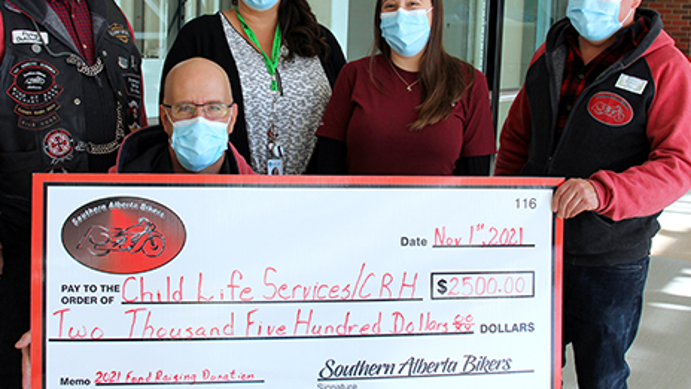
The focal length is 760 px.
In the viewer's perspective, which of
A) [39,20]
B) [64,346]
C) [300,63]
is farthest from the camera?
[300,63]

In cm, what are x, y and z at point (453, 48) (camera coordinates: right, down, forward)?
(58, -79, 414)

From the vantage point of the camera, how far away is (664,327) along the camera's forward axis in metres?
3.93

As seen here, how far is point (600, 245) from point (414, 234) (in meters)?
0.52

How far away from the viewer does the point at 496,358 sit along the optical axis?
5.37 feet

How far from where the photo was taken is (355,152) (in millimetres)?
1953

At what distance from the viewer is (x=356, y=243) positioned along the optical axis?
5.11ft

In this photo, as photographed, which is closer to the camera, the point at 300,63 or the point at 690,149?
the point at 690,149

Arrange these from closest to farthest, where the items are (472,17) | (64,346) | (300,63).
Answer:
(64,346)
(300,63)
(472,17)

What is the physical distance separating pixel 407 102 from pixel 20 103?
0.93 metres

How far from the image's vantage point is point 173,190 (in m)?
1.45

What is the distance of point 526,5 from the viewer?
4941 millimetres

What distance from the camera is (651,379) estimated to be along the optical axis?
3.28 meters

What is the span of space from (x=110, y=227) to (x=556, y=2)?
166 inches

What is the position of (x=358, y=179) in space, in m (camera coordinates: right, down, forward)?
(0.02, -0.03, 1.54)

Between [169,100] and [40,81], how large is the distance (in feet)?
1.07

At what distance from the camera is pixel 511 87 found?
4.72m

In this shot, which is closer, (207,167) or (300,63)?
(207,167)

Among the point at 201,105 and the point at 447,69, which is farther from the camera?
the point at 447,69

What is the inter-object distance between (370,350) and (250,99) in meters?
0.76

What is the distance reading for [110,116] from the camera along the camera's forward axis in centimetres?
183

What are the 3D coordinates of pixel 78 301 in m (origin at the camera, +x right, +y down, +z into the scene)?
(-0.50, 0.20, 1.42)

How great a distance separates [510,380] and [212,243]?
2.26ft
